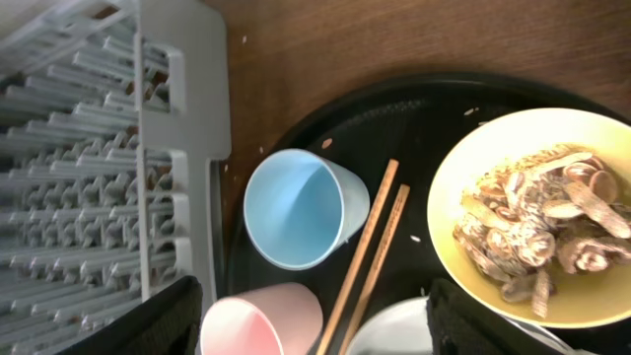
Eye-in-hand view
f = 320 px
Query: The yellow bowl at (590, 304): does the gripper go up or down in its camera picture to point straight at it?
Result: Down.
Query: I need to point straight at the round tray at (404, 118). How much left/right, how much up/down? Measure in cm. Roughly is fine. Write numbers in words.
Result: Seven centimetres right, one centimetre up.
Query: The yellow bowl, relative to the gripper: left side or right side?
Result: Right.
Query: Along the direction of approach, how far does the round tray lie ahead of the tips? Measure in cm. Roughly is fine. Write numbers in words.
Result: Eighteen centimetres.
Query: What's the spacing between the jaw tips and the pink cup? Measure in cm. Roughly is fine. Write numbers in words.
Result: Twenty-one centimetres.
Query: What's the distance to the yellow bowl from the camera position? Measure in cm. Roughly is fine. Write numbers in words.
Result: Seventeen centimetres.
